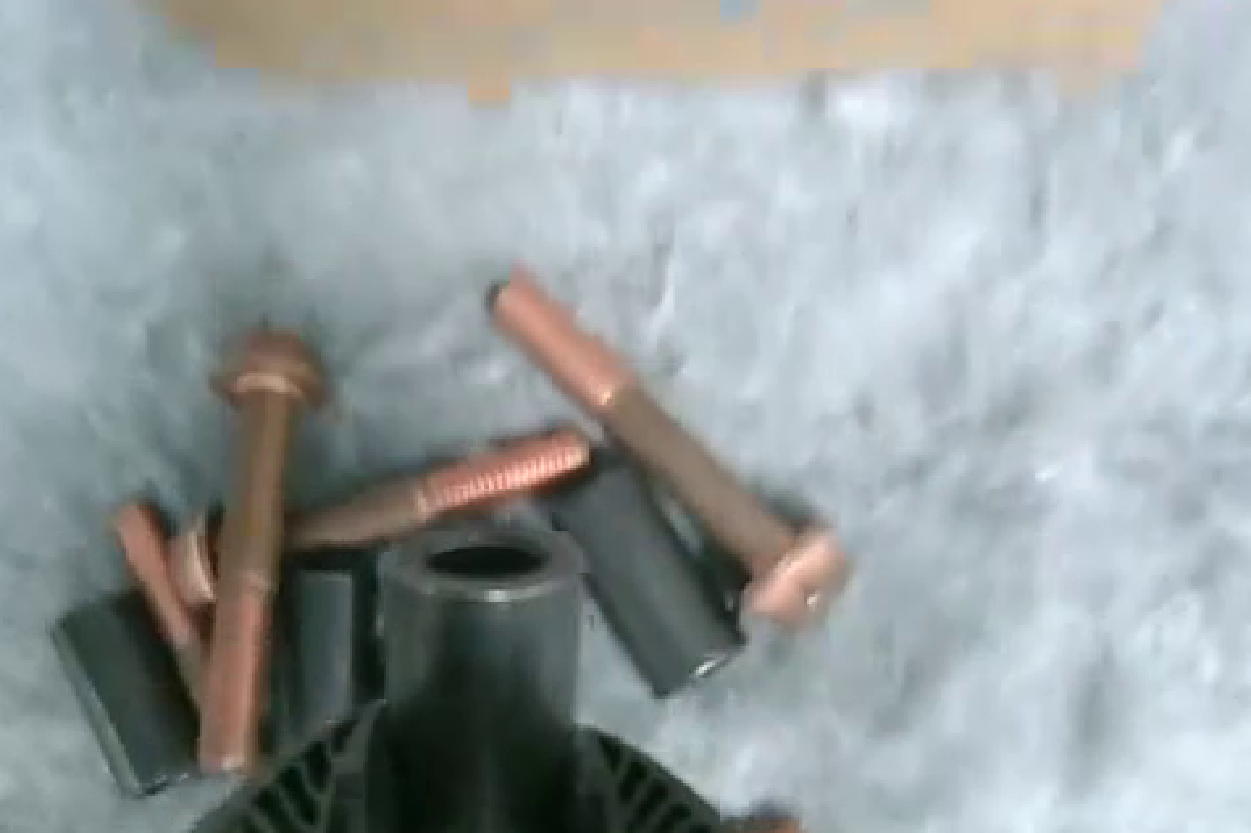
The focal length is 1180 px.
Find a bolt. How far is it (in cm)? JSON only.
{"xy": [800, 568], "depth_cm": 17.9}
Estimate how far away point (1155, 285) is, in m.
0.181
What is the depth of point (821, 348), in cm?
19.3
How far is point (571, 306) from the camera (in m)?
0.203
